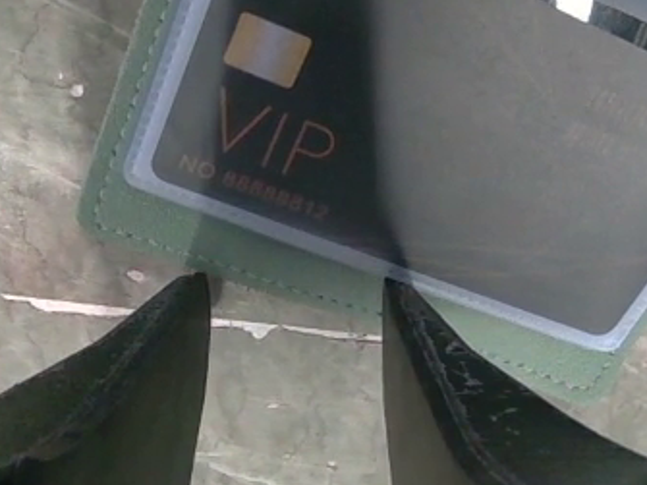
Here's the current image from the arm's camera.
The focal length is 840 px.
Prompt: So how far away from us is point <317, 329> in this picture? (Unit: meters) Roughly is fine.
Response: 0.16

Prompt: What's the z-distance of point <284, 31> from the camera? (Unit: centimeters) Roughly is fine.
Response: 12

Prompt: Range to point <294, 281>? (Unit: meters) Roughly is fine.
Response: 0.15

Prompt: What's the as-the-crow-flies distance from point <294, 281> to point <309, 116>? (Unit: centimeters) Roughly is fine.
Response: 3

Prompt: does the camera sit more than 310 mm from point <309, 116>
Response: No

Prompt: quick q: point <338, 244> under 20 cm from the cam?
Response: Yes

